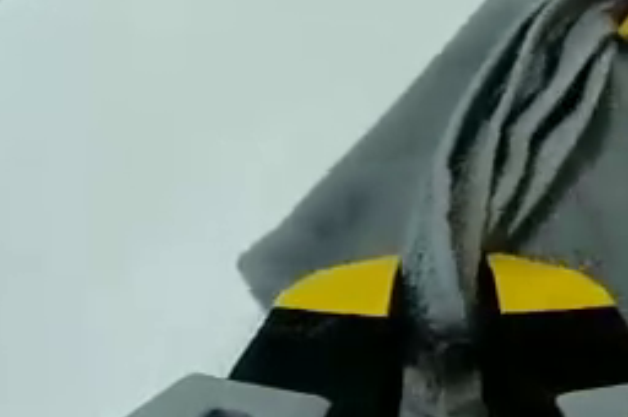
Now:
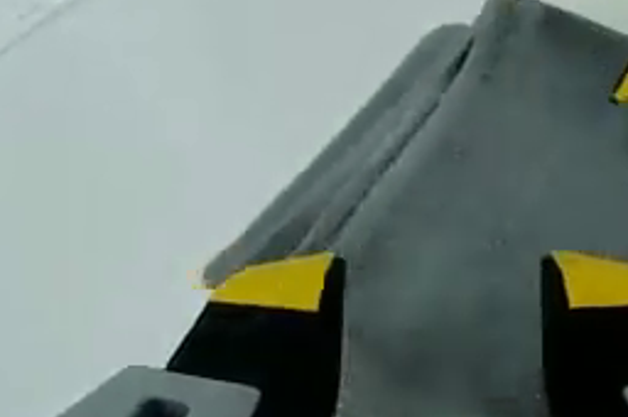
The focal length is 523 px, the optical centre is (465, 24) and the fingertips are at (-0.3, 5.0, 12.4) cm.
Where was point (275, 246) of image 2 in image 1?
[320, 230]
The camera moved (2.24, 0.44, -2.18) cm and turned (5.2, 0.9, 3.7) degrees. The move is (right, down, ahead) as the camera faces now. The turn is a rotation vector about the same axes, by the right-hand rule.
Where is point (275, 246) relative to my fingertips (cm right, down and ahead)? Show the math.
Same point in image 1: (320, 230)
Lens distortion: too large to triangulate
Estimated depth ~ 17.7 cm
Right of the camera ~ -7.2 cm
Down from the camera ~ 8.4 cm
Offset = (right, down, depth) - fingertips = (-7.2, 8.4, 17.7) - (-0.3, 5.0, 12.4) = (-6.9, 3.4, 5.3) cm
Between the fingers? no
